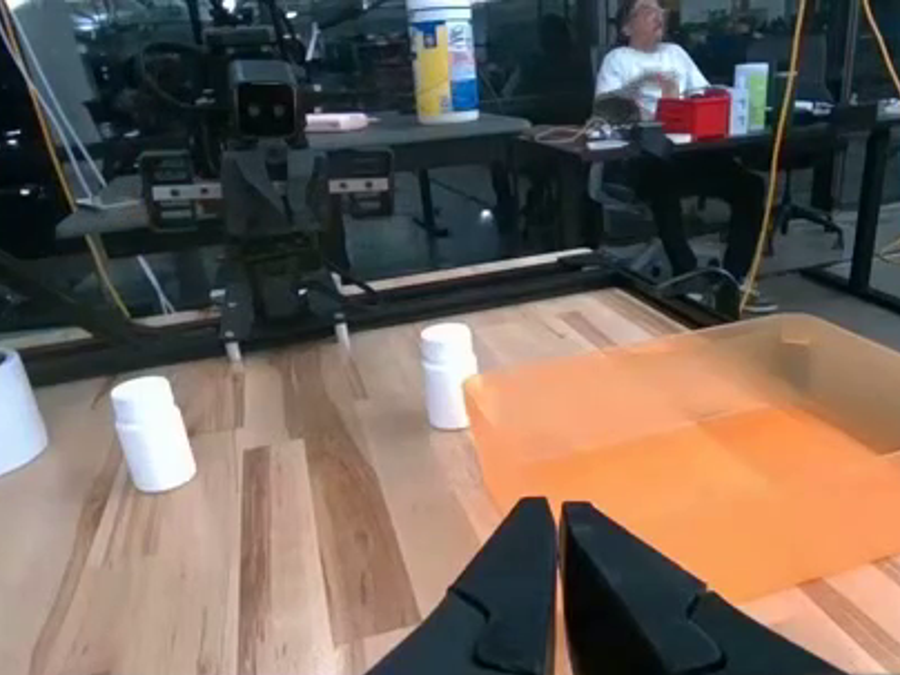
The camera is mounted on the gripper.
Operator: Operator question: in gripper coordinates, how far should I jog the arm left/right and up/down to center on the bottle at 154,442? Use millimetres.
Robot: left: 237 millimetres, then down: 135 millimetres
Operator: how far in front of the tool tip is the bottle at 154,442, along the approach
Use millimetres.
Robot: about 339 millimetres
